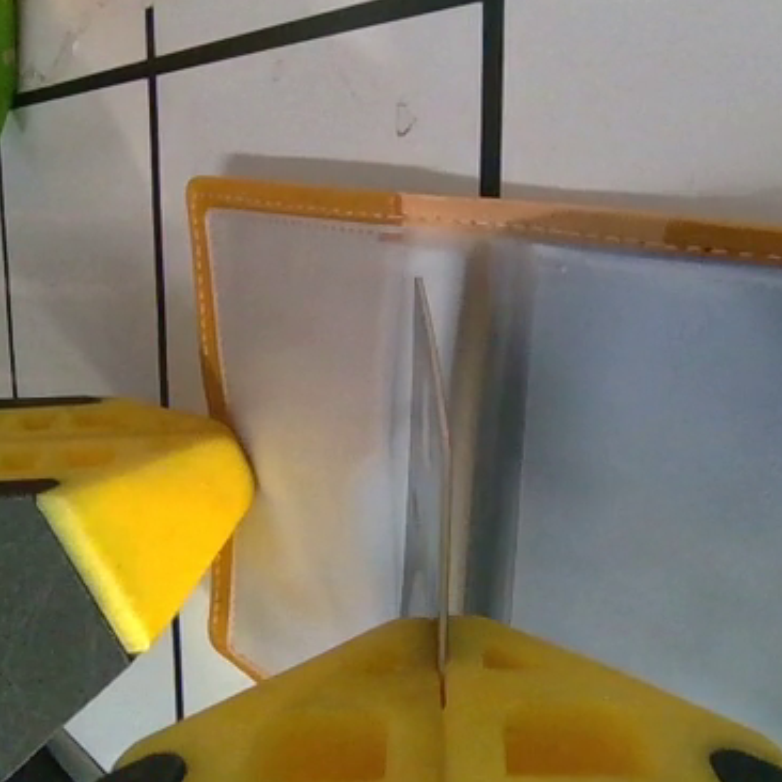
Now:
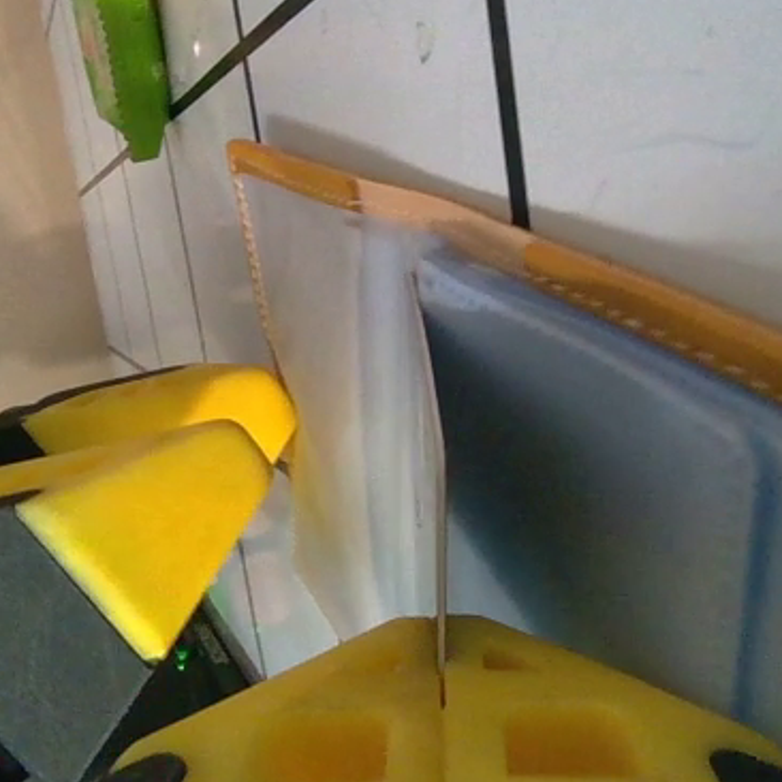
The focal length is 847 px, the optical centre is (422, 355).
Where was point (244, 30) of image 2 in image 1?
[158, 51]
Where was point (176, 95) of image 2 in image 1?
[28, 85]
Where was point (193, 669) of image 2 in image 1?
out of view
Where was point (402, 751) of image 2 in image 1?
on the gripper
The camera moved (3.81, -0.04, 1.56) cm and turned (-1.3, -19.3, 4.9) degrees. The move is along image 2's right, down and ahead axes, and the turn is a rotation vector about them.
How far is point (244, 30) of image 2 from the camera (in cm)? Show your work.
In image 1: (158, 51)
Lens distortion: small
Corrected for the turn = (158, 51) rotated by (1.3, 19.3, -4.9) degrees = (426, 56)
Shift in x = 426 - 244 = 182 px
Pixels from centre = 426 - 422 = 4 px
Depth = (focal length × move right - pixels from centre × move ahead) / shift = (847 × 3.81 - 4 × 1.56) / 182 = (3227.07 - 6.24) / 182 = 3220.83 / 182 = 17.7 cm
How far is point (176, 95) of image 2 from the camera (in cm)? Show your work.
In image 1: (28, 85)
Lens distortion: small
Corrected for the turn = (28, 85) rotated by (1.3, 19.3, -4.9) degrees = (317, 110)
Shift in x = 317 - 176 = 141 px
Pixels from centre = 317 - 422 = -105 px
Depth = (focal length × move right - pixels from centre × move ahead) / shift = (847 × 3.81 - (-105) × 1.56) / 141 = (3227.07 - (-163.8)) / 141 = 3390.87 / 141 = 24.0 cm
